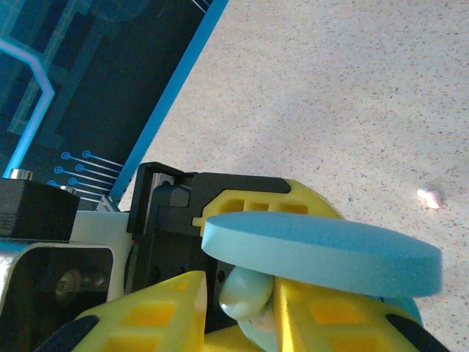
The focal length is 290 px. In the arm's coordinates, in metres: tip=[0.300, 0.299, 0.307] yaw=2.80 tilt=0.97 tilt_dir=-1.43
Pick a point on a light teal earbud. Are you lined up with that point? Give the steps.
Light teal earbud: pixel (245, 294)
Going straight down, the gripper lands at: (239, 285)
Gap right in the picture ≈ 0.006 m
Gap up in the picture ≈ -0.002 m
Picture right, in the arm's axes = (cos(yaw), sin(yaw)) = (cos(2.80), sin(2.80)) = (-0.942, 0.335)
Picture up, in the arm's axes = (-sin(yaw), cos(yaw)) = (-0.335, -0.942)
Move = gap right × picture right + gap up × picture up = 0.006 × (-0.942, 0.335) + (-0.002) × (-0.335, -0.942) = (-0.005, 0.004) m
Target = tip + move = (0.300, 0.299) + (-0.005, 0.004) = (0.295, 0.303) m
Distance to move = √((-0.005)² + 0.004²) = 0.006 m
Lined up (within 0.02 m)? 0.006 < 0.02, so yes
